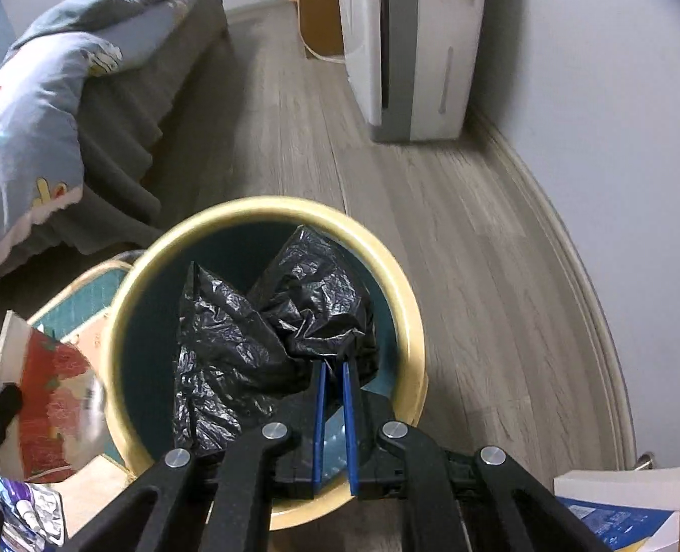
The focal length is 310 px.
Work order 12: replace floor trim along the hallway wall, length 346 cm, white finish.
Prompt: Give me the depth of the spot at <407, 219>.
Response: Roughly 577 mm

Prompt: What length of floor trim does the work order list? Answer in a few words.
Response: 346 cm

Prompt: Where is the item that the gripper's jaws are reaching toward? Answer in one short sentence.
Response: The black plastic bag is inside the round bin with the yellowish rim.

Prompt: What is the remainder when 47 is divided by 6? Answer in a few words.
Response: 5

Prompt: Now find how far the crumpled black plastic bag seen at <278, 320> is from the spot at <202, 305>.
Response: Roughly 53 mm

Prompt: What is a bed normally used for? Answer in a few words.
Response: Sleeping or resting

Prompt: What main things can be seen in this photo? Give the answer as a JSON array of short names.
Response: ["black plastic bag", "round bin", "bed", "white and grey appliance", "wood-look floor", "wall", "gripper"]

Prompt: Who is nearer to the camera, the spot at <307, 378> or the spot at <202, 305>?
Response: The spot at <307, 378>

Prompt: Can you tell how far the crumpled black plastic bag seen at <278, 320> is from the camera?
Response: Roughly 136 mm

